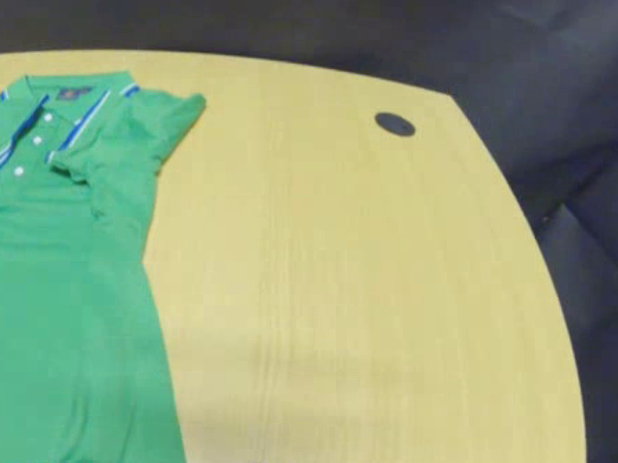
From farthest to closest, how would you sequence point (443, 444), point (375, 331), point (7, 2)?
point (7, 2) > point (375, 331) > point (443, 444)

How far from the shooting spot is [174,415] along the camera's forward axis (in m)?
0.226

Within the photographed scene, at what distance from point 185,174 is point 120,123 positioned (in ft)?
0.366

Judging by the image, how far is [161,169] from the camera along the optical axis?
391 mm

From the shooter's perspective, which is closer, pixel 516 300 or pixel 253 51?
pixel 516 300

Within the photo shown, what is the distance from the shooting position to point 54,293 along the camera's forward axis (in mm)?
260

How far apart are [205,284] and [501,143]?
2.117ft

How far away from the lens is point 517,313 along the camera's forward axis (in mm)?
365

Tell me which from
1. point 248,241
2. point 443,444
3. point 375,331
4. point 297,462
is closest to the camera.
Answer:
point 297,462

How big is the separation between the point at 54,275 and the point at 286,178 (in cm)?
23.4

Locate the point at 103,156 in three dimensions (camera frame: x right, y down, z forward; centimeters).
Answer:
(-18.1, -8.2, 36.8)

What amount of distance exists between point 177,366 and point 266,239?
140 millimetres

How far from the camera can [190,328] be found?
0.276 metres

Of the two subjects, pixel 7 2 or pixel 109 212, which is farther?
pixel 7 2

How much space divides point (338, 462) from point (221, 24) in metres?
0.613

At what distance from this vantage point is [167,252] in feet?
1.045

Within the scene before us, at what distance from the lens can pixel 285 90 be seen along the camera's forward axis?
568mm

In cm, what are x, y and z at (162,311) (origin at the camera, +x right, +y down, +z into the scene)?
(-9.7, 6.1, 27.9)

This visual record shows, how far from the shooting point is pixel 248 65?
1.998 ft

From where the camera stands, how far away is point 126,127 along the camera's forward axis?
1.359 ft

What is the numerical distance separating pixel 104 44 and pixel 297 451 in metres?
0.651

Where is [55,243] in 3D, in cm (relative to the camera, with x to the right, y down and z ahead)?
(-18.7, 0.8, 29.2)
